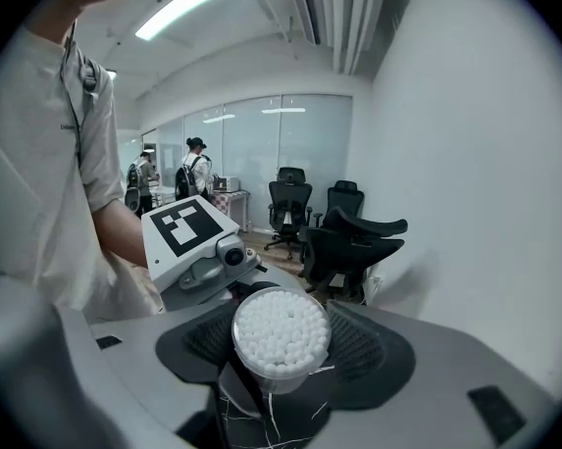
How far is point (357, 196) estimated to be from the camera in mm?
1999

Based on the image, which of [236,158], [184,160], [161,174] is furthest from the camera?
[161,174]

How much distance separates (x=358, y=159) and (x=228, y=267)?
242.1 centimetres

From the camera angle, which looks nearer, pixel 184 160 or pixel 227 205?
pixel 184 160

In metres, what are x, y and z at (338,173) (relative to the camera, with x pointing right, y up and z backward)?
(0.912, 0.816, -2.197)

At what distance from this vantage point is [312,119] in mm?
2039

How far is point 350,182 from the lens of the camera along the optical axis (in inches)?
80.52

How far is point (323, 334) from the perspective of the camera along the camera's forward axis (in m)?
0.07

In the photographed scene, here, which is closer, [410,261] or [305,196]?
[410,261]

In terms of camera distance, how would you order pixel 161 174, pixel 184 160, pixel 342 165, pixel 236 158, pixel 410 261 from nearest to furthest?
pixel 410 261 → pixel 184 160 → pixel 342 165 → pixel 236 158 → pixel 161 174

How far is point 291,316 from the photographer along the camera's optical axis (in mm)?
83

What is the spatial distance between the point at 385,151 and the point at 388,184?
393 millimetres

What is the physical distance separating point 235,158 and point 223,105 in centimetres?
111.0

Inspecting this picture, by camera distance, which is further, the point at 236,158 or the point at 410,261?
the point at 236,158

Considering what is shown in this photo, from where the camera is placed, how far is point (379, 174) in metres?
1.44

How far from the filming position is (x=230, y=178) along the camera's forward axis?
2.52 meters

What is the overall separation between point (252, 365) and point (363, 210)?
2.25 m

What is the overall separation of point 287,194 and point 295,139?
1047 millimetres

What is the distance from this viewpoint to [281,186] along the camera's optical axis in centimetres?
184.8

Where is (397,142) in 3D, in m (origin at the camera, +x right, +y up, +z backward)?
(0.998, 0.709, -0.989)

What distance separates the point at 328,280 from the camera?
1.04 m

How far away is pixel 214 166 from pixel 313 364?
10.872 feet

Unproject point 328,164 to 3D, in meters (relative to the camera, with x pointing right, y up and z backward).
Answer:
(0.742, 0.956, -2.203)
